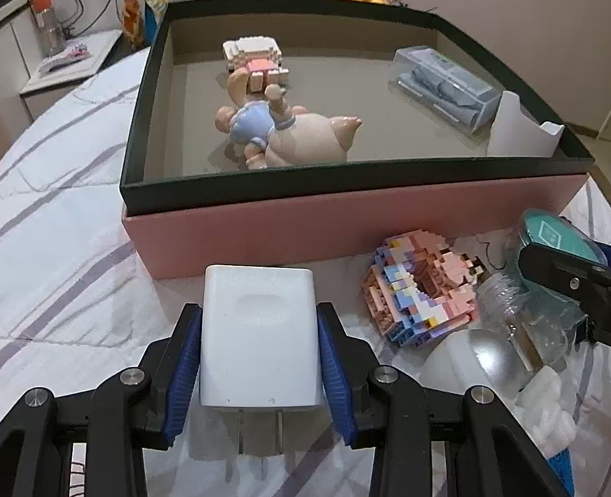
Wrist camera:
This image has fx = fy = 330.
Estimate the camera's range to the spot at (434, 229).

Roughly 15.9 cm.

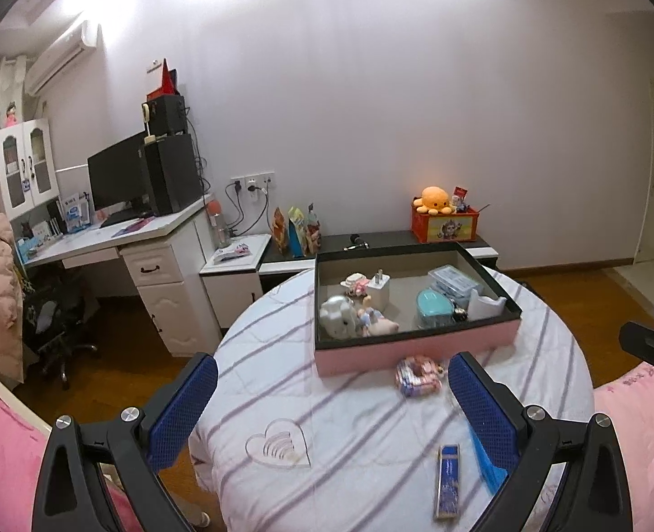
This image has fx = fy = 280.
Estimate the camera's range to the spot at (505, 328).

Roughly 30.9 cm.

